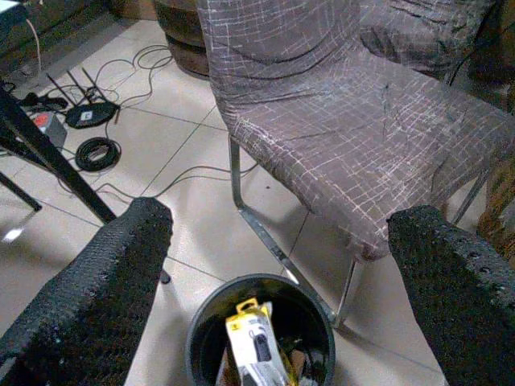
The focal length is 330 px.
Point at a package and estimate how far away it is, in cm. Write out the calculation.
Location: (252, 344)
Edges: (232, 352), (276, 341)
Span in pixels = √((276 - 232)² + (352 - 341)²) = 45 px
True span ≈ 8.6 cm
Depth = focal length · true span / span in pixels = 330 · 8.6 / 45 = 63.1 cm
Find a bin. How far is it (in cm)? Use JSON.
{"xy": [200, 331], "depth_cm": 58.8}
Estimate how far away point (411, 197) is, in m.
0.48
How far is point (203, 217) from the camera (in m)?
0.99
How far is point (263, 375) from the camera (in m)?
0.58
